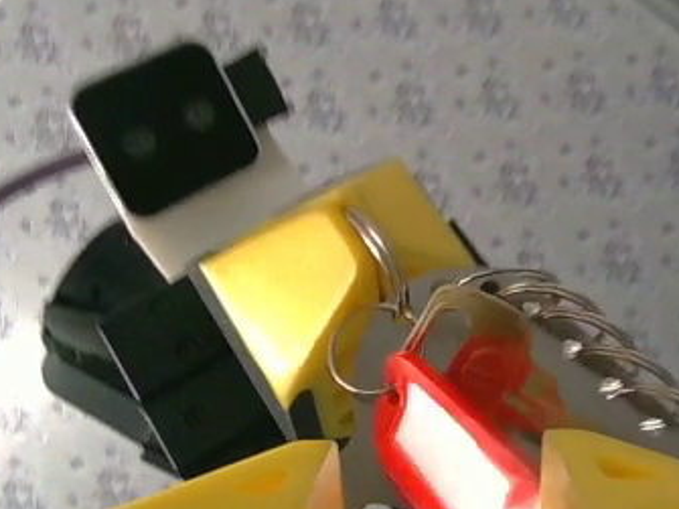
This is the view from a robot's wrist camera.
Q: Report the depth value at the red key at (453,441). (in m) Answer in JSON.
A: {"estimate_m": 0.12}
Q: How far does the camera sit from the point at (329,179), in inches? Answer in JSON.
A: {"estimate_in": 31}
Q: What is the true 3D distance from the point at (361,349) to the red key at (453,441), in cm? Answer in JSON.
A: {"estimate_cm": 4}
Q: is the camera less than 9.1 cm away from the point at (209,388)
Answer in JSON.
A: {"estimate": false}
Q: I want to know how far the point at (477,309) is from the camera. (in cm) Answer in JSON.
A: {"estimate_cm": 14}
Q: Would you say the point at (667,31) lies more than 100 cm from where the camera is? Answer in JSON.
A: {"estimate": false}
